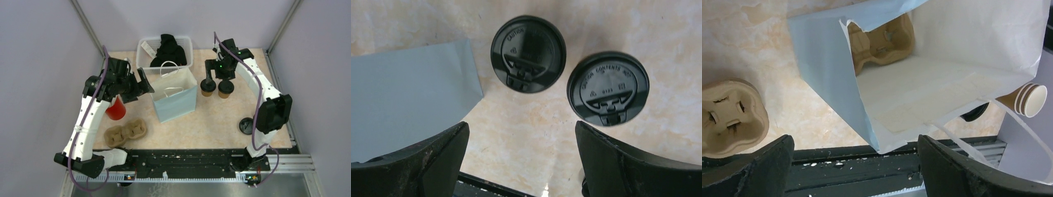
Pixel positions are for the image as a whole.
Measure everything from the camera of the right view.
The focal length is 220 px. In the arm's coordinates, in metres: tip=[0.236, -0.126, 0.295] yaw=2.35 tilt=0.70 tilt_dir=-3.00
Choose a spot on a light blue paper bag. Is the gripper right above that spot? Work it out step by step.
Light blue paper bag: at (829, 85)
Going straight down, the gripper lands at: (784, 76)
Offset right in the image: about 0.020 m
Offset up in the image: about 0.016 m, ignoring height (the point only appears below the landing spot because of the viewpoint)
Image right, in the arm's axes = (cos(yaw), sin(yaw)) = (cos(2.35), sin(2.35)) = (-0.703, 0.711)
Image up, in the arm's axes = (-sin(yaw), cos(yaw)) = (-0.711, -0.703)
Move = offset right * image right + offset up * image up = 0.020 * (-0.703, 0.711) + 0.016 * (-0.711, -0.703) = (-0.025, 0.003) m
New position = tip + move = (0.236, -0.126) + (-0.025, 0.003) = (0.211, -0.123) m
Length of the move = sqrt((-0.025)^2 + 0.003^2) = 0.025 m
Lined up (within 0.02 m)? 0.025 >= 0.02, so no
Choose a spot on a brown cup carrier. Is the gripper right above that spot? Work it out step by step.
Brown cup carrier: at (882, 37)
Going straight down, the gripper lands at: (784, 76)
Offset right in the image: about 0.188 m
Offset up in the image: about 0.066 m
Image right, in the arm's axes = (cos(yaw), sin(yaw)) = (cos(2.35), sin(2.35)) = (-0.703, 0.711)
Image up, in the arm's axes = (-sin(yaw), cos(yaw)) = (-0.711, -0.703)
Move = offset right * image right + offset up * image up = 0.188 * (-0.703, 0.711) + 0.066 * (-0.711, -0.703) = (-0.179, 0.087) m
New position = tip + move = (0.236, -0.126) + (-0.179, 0.087) = (0.057, -0.039) m
Length of the move = sqrt((-0.179)^2 + 0.087^2) = 0.199 m
Lined up (within 0.02 m)? 0.199 >= 0.02, so no
